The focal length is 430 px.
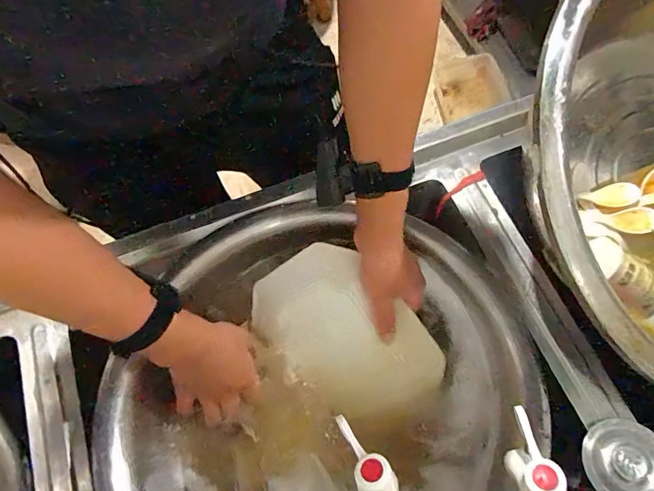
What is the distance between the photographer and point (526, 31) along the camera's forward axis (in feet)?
4.803

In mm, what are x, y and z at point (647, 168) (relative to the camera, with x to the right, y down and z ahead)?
(454, -108, 590)

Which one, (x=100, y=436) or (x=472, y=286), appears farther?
(x=472, y=286)

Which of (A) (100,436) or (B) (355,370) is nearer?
(A) (100,436)

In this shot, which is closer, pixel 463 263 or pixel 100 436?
pixel 100 436

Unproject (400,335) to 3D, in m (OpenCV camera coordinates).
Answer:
(0.089, 0.109, 0.518)

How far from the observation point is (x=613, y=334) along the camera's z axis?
398 millimetres

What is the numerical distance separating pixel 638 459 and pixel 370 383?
28.1 centimetres

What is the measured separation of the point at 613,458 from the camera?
1.373 ft

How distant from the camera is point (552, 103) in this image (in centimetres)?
40.0

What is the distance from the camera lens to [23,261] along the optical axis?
33.3 cm

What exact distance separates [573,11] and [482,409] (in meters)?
0.437

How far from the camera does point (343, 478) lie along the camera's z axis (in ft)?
1.620

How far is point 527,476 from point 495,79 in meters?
1.526

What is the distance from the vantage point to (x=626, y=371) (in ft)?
1.473

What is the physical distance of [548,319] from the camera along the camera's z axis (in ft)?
1.621

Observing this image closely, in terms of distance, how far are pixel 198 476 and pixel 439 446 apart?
28.6 cm

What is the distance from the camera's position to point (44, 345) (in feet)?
1.698

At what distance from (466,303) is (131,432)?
40.9 centimetres

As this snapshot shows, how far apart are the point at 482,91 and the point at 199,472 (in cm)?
152.2

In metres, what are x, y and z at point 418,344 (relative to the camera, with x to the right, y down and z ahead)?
(0.112, 0.121, 0.519)
